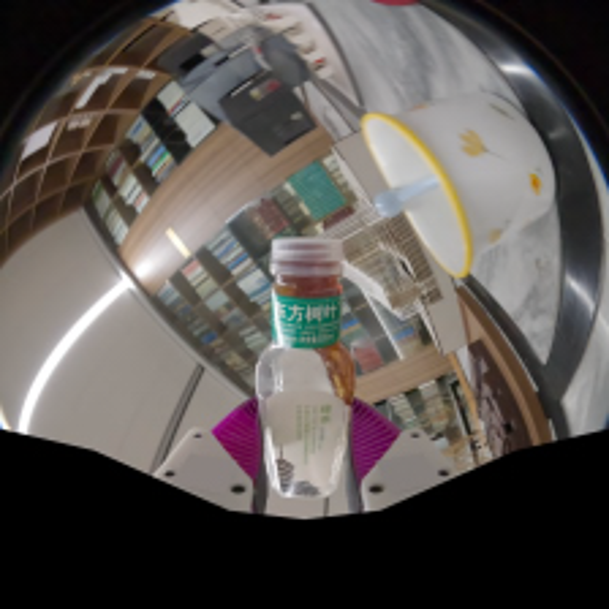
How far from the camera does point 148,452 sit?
1658 millimetres

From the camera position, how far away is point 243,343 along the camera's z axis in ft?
8.807

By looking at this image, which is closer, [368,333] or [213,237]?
[213,237]

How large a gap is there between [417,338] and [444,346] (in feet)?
7.123

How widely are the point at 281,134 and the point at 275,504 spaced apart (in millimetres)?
4053

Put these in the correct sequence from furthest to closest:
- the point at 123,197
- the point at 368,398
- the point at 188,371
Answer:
the point at 368,398 → the point at 188,371 → the point at 123,197

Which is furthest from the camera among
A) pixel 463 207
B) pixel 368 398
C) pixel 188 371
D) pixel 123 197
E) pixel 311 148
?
pixel 368 398

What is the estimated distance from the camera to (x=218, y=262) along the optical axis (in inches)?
84.82

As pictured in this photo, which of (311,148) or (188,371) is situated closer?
(311,148)

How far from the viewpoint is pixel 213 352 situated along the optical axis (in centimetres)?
281.9

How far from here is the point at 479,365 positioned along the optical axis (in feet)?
1.086

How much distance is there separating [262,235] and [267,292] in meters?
0.573

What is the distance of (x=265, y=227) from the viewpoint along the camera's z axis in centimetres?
194.6

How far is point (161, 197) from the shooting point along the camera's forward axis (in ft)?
5.920

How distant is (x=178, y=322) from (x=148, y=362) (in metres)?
0.647

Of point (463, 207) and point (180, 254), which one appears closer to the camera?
point (463, 207)

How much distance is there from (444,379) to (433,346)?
0.818m

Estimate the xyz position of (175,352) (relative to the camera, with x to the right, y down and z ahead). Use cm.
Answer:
(-164.6, 61.4, 265.9)

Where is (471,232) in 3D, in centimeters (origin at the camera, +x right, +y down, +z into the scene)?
(6.5, -2.8, 7.2)

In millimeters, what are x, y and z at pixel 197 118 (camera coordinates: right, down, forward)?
(-935, -1607, 1397)

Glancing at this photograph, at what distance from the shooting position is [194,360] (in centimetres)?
286.4

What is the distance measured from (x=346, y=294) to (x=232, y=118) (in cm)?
206.3

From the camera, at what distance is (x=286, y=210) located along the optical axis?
6.090 feet
